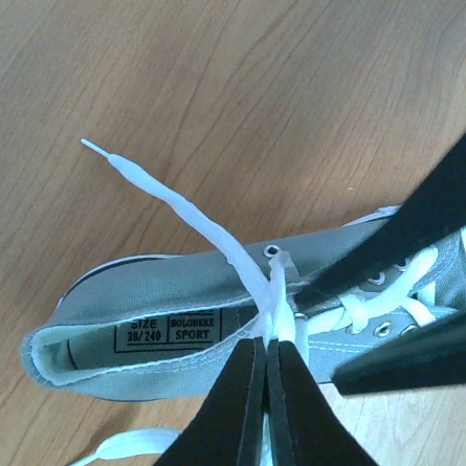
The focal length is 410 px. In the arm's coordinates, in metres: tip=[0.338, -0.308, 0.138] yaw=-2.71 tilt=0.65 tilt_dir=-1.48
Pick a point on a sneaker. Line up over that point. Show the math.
Sneaker: at (149, 327)
Spot straight below the gripper: (266, 364)
Error right in the picture ≈ -0.029 m
Error up in the picture ≈ 0.000 m
Picture right, in the arm's axes = (cos(yaw), sin(yaw)) = (cos(-2.71), sin(-2.71)) = (-0.908, -0.418)
Picture up, in the arm's axes = (-sin(yaw), cos(yaw)) = (0.418, -0.908)
Move = error right × picture right + error up × picture up = -0.029 × (-0.908, -0.418) + 0.000 × (0.418, -0.908) = (0.026, 0.012) m
Target = tip + move = (0.338, -0.308) + (0.026, 0.012) = (0.364, -0.296) m
Length of the move = √(0.026² + 0.012²) = 0.029 m
Lined up to begin with (within 0.02 m)? 0.029 ≥ 0.02, so no
